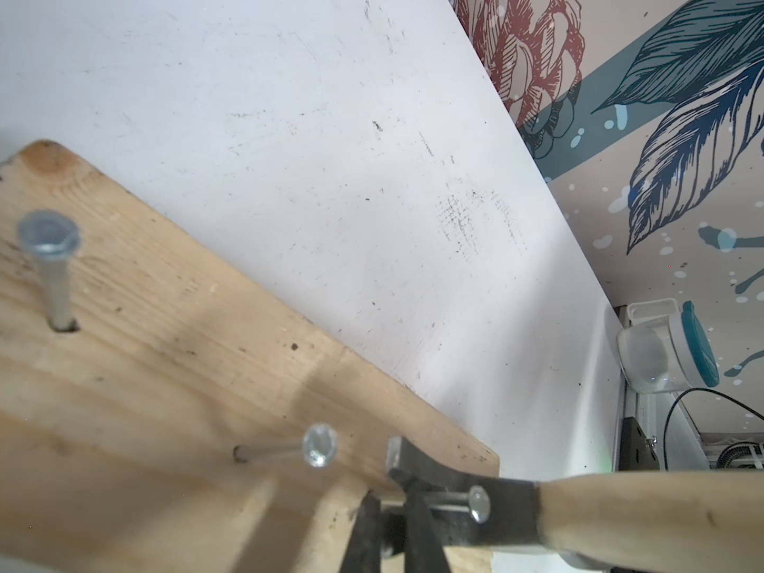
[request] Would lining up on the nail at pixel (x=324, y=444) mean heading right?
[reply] no
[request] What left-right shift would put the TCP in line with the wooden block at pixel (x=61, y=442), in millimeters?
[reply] 70 mm left.
